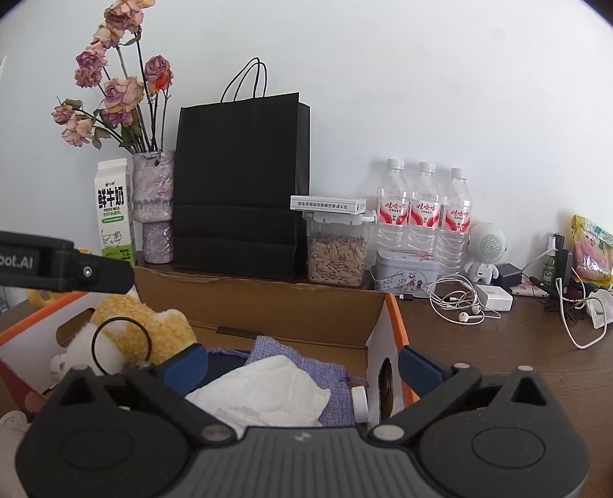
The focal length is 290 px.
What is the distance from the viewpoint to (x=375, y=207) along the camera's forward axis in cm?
57.1

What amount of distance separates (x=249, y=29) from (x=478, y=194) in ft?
2.02

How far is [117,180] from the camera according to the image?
19.75 inches

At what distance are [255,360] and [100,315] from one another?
14.0 cm

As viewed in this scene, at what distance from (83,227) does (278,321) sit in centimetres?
82.3

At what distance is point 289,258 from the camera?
0.51 m

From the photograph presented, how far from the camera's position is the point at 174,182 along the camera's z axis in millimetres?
530

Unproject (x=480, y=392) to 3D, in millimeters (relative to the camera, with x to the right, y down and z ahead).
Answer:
(54, 43, 71)

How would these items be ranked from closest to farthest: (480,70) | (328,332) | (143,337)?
1. (143,337)
2. (328,332)
3. (480,70)

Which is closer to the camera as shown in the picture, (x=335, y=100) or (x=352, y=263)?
(x=352, y=263)

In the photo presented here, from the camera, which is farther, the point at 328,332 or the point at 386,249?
the point at 386,249

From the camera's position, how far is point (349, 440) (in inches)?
1.98

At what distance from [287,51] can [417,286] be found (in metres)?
0.54

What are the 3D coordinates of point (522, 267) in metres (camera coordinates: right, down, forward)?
(0.484, 0.029, 0.529)

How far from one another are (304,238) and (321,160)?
0.553ft

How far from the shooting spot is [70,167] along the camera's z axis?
2.320ft

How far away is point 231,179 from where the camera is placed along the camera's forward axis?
0.51 meters

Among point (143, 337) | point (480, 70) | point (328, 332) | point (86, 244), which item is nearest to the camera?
point (143, 337)

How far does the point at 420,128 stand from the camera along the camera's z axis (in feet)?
1.70

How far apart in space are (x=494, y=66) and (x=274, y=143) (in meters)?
0.51

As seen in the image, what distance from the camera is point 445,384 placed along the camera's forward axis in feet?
0.24

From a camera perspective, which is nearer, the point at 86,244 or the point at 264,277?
the point at 264,277

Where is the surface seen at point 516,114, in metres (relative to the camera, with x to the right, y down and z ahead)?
(0.447, -0.302, 0.461)
